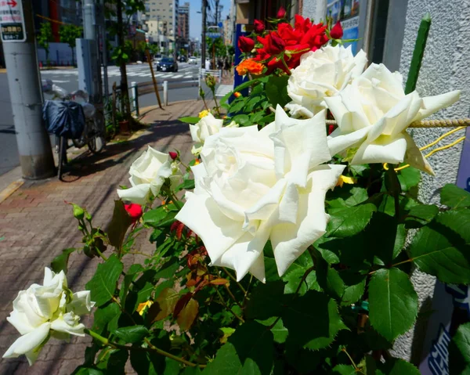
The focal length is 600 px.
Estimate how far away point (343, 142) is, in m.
0.429
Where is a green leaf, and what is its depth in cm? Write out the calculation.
Location: (392, 302)
Endpoints: (389, 268), (394, 339)
Size in pixels = sqrt((394 - 389)^2 + (339 - 268)^2) = 71 px
Physical size ≈ 5.3 cm
Distance from the camera = focal length * physical size / size in pixels = 600 * 5.3 / 71 = 44.8 cm
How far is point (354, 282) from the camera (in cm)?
49.4
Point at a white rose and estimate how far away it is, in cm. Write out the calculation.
Location: (261, 193)
Endpoints: (211, 259), (323, 112)
Size in pixels = sqrt((323 - 211)^2 + (259 - 112)^2) = 185 px
Physical size ≈ 12.8 cm
Distance from the camera = focal length * physical size / size in pixels = 600 * 12.8 / 185 = 41.5 cm
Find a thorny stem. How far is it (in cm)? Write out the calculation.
Location: (140, 348)
Endpoints: (84, 331), (204, 365)
Size in pixels = sqrt((204 - 84)^2 + (365 - 331)^2) = 125 px
Physical size ≈ 11.9 cm
Distance from the camera = focal length * physical size / size in pixels = 600 * 11.9 / 125 = 57.1 cm
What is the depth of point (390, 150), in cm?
41.9
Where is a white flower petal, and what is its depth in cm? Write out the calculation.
Location: (305, 218)
Endpoints: (277, 269), (334, 165)
Size in pixels = sqrt((334 - 277)^2 + (269 - 165)^2) = 119 px
Physical size ≈ 7.9 cm
Distance from the camera = focal length * physical size / size in pixels = 600 * 7.9 / 119 = 39.8 cm
